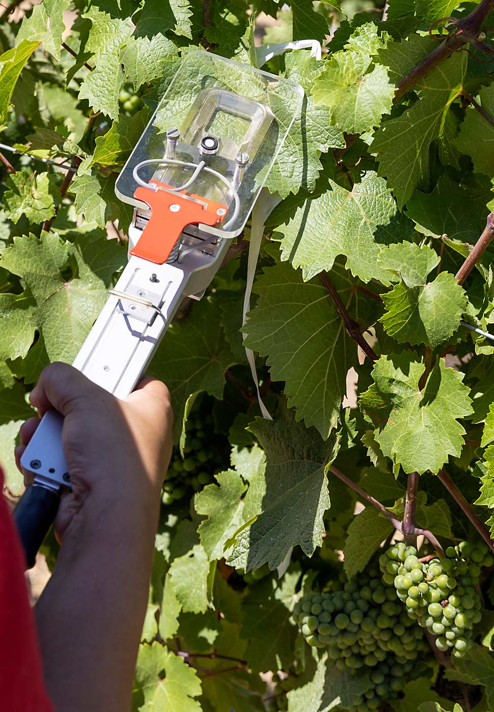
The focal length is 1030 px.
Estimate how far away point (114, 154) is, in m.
0.891
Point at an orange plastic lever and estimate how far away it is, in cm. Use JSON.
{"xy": [172, 220], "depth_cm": 76.5}
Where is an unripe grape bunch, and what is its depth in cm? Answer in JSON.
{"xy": [195, 456], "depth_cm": 109.9}
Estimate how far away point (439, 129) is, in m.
0.823
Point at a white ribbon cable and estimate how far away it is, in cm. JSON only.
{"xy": [252, 258], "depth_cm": 85.5}
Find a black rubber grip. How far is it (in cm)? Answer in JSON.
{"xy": [35, 518], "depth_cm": 67.6}
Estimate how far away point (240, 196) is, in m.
0.812
